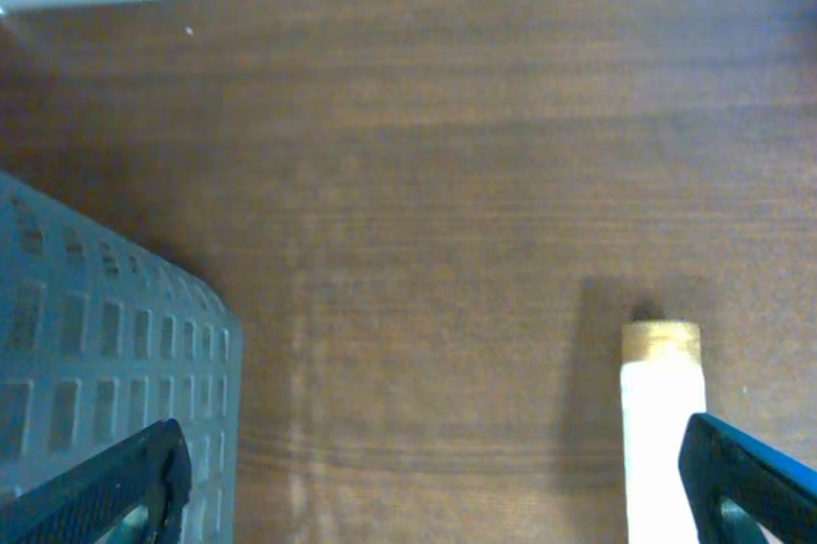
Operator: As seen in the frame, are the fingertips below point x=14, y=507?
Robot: no
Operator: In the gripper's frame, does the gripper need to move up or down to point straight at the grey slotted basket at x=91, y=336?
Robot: down
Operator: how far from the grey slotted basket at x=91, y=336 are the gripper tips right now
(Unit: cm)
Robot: approximately 19.5 centimeters
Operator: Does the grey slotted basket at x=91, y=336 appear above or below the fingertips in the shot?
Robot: above
